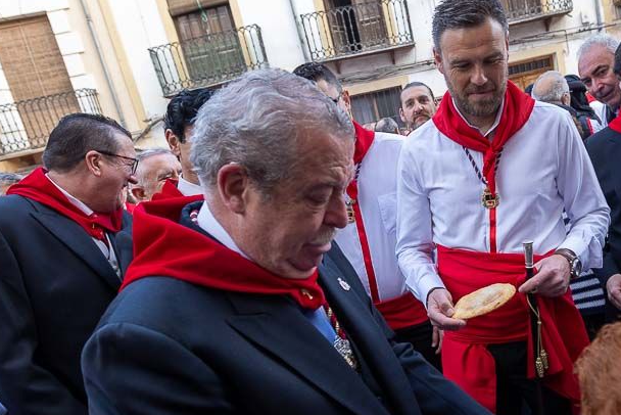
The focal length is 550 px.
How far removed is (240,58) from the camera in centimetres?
1460

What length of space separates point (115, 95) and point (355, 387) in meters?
14.2

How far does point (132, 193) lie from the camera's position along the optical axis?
16.3 ft

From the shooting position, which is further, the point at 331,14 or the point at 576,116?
the point at 331,14

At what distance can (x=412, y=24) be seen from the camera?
556 inches

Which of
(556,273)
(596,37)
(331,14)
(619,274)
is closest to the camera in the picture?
(556,273)

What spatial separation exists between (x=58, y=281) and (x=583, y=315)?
2.78 meters

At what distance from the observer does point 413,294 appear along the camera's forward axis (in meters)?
3.11

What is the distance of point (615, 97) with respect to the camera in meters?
4.23

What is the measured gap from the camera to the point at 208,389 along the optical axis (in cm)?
122

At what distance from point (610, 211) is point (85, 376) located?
2619 mm

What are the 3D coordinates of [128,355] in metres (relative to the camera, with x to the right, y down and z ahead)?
(-0.36, 0.31, 1.22)

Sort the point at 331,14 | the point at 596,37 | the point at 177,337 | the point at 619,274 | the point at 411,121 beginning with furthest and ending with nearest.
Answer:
the point at 331,14
the point at 411,121
the point at 596,37
the point at 619,274
the point at 177,337

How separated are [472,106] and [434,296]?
0.90 m

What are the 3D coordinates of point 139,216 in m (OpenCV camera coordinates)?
(-0.42, 0.03, 1.54)

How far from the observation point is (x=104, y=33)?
14425mm

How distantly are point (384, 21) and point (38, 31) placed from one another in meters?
7.93

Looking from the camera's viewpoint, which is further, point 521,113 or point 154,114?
point 154,114

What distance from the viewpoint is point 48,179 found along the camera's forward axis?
2.96 metres

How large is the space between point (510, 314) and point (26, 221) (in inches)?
84.6

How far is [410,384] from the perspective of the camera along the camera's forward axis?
172 centimetres

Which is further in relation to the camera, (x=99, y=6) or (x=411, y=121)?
(x=99, y=6)

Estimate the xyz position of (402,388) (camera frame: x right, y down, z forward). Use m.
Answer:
(0.27, 0.53, 1.55)
